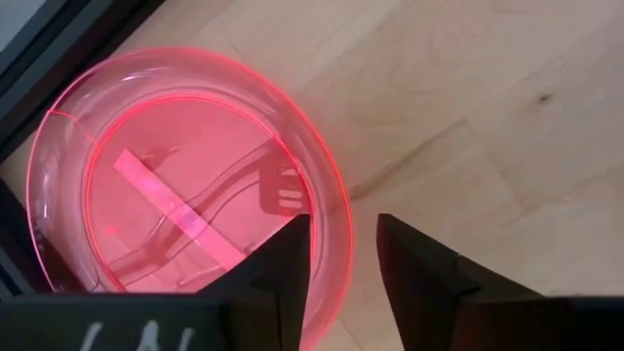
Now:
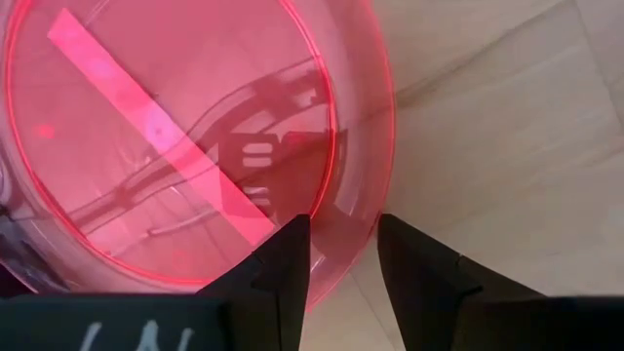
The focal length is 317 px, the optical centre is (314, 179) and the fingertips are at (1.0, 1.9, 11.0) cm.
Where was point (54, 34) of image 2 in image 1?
[118, 165]
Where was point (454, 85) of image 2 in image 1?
[394, 180]
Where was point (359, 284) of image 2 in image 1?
[345, 325]
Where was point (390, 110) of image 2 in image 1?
[345, 204]
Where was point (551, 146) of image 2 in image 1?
[469, 217]
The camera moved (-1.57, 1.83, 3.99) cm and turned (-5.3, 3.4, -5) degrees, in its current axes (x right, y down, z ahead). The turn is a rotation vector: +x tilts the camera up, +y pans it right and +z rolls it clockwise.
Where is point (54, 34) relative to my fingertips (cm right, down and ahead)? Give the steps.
In image 1: (118, 165)
Lens distortion: small
Corrected for the turn = (118, 165) rotated by (5.3, -3.4, 5) degrees = (92, 115)
Parallax in y = 115 - 34 = 81 px
Pixels from centre = 115 - 179 = -64 px
Depth = (focal length × move down - pixels from centre × move ahead) / parallax = (317 × 1.83 - (-64) × 3.99) / 81 = (580.11 - (-255.36)) / 81 = 835.47 / 81 = 10.3 cm
Right of the camera ≈ -8.6 cm
Down from the camera ≈ -4.8 cm
Offset = (right, down, depth) - fingertips = (-8.6, -4.8, 10.3) - (1.0, 1.9, 11.0) = (-9.6, -6.7, -0.7) cm
Is that point where the fingertips would close? no
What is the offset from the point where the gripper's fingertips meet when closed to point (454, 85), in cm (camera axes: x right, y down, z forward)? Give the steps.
In image 1: (394, 180)
Lens distortion: small
Corrected for the turn = (394, 180) rotated by (5.3, -3.4, 5) degrees = (375, 157)
Parallax in x = 375 - 454 = -79 px
Pixels from centre = 375 - 314 = 61 px
Depth = (focal length × move right - pixels from centre × move ahead) / parallax = (317 × (-1.57) - 61 × 3.99) / (-79) = (-497.69 - 243.39) / (-79) = -741.08 / (-79) = 9.4 cm
Right of the camera = (x - centre x) × depth / focal length = (454 - 314) × 9.4 / 317 = 4.2 cm
Down from the camera = (y - centre y) × depth / focal length = (85 - 179) × 9.4 / 317 = -2.8 cm
Offset = (right, down, depth) - fingertips = (4.2, -2.8, 9.4) - (1.0, 1.9, 11.0) = (3.2, -4.7, -1.6) cm
Is that point where the fingertips would close? no
